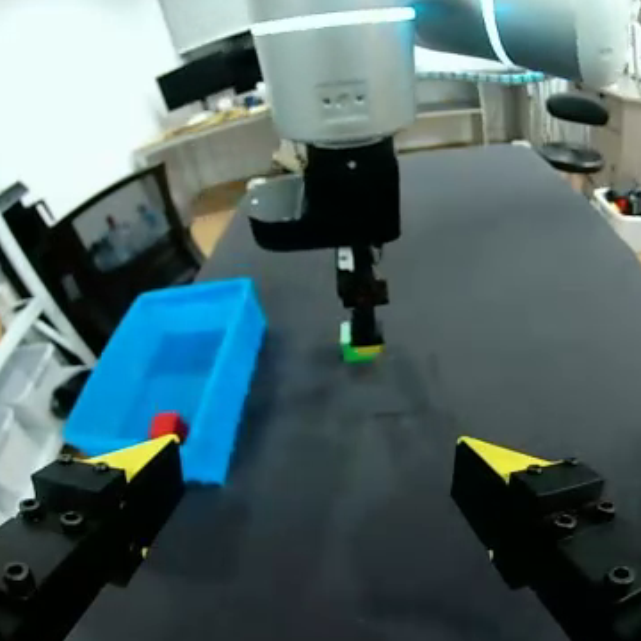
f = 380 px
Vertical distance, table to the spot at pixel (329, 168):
21.5 cm
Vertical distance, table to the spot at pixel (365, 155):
22.0 cm
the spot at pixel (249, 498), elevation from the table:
0.0 cm
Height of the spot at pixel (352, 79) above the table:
27.2 cm
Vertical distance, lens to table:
29.2 cm
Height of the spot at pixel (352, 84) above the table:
27.0 cm
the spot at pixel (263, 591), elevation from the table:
0.0 cm
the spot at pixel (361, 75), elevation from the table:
27.4 cm
